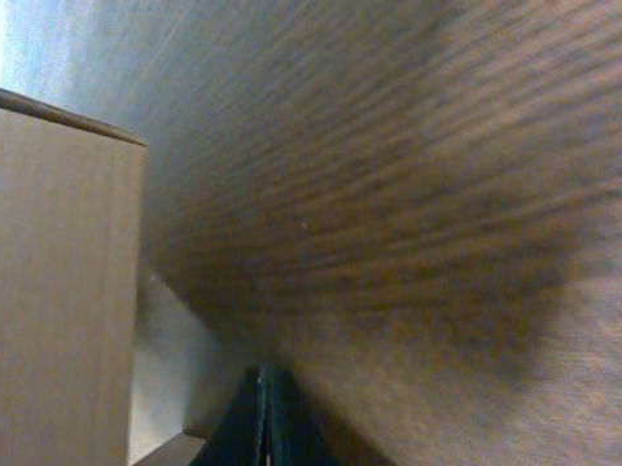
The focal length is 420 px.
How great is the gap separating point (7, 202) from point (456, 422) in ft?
0.39

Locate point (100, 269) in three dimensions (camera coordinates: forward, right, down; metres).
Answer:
(0.090, -0.047, 0.008)

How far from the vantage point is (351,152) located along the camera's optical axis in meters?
0.11

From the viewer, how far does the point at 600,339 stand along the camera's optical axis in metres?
0.09

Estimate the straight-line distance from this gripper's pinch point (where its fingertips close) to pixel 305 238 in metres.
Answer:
0.05

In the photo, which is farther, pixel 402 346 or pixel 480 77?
pixel 402 346

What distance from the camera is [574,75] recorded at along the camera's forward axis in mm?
75

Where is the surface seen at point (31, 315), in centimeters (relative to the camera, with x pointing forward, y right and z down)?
(7.8, -5.5, 1.6)

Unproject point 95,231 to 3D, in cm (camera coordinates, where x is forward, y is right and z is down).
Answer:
(9.1, -4.9, 0.0)

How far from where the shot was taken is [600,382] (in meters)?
0.09

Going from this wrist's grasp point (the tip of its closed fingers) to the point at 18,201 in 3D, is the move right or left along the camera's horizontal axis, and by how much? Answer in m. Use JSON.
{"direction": "left", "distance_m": 0.051}

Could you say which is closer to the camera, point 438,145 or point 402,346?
point 438,145

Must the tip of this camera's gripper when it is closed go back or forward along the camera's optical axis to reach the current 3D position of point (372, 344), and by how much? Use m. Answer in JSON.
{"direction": "forward", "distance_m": 0.032}

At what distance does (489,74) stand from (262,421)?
0.250 feet

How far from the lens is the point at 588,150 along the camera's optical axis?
0.08 m

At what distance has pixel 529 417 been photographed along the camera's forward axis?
0.329 ft

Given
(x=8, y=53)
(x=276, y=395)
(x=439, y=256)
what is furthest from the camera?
(x=8, y=53)

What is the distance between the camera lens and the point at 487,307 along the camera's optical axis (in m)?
0.10

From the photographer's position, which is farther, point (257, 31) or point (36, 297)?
point (257, 31)

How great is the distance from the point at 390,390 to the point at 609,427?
53 mm

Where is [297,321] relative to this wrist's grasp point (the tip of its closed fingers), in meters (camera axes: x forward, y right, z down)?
(0.053, 0.005, -0.003)

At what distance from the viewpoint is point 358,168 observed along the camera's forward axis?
110 mm

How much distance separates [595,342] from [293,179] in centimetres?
8.2

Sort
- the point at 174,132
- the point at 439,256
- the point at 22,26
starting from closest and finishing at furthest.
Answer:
1. the point at 439,256
2. the point at 174,132
3. the point at 22,26

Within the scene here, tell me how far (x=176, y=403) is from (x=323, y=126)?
0.726 feet

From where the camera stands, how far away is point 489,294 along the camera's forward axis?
3.81 inches
